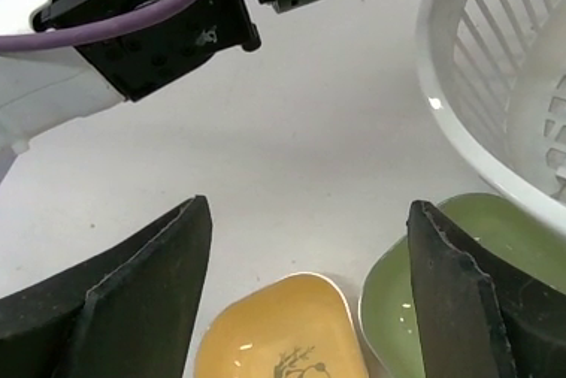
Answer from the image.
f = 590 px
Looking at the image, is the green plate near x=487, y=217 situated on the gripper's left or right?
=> right
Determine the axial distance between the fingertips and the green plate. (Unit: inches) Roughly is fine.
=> 6
